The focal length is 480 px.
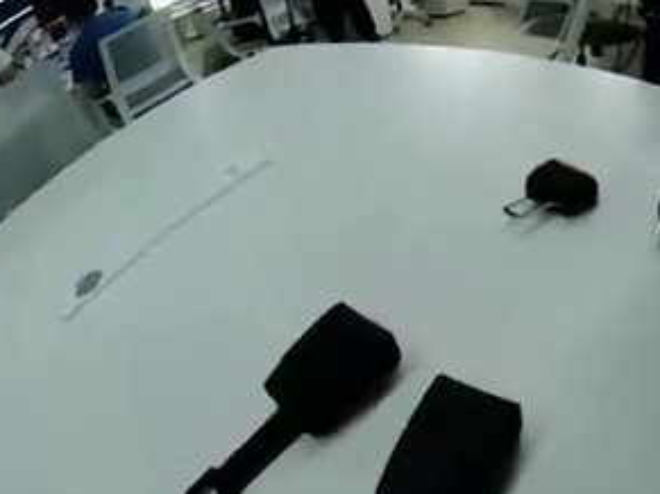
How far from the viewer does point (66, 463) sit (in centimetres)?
29.9

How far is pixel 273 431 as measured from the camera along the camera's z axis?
0.26m

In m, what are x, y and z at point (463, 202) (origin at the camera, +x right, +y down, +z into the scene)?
(0.111, -0.040, 0.396)

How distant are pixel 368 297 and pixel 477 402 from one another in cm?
13.4

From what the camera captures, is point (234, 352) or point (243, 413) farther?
point (234, 352)

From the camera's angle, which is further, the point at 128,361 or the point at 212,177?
the point at 212,177

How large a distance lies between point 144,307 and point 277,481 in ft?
0.75

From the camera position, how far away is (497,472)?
0.20m

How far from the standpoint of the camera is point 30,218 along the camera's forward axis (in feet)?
2.37

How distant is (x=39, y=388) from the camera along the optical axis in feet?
1.22

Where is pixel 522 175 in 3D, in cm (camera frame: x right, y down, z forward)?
(17.0, -7.0, 40.9)

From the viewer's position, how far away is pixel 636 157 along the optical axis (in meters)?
0.40

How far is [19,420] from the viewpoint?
0.35 m

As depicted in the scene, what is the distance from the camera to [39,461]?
12.14 inches

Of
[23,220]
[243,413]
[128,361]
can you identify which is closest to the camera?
[243,413]

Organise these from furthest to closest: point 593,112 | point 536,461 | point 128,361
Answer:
point 593,112 > point 128,361 > point 536,461

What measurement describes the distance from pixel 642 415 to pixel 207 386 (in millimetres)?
278

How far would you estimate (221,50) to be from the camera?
3.29 metres

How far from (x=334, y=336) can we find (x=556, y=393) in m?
0.13

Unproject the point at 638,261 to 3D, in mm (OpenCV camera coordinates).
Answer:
(220, 1, 297)

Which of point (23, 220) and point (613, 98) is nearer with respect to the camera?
point (613, 98)

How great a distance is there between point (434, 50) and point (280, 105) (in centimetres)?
27.6

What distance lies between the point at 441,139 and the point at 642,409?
0.35 m
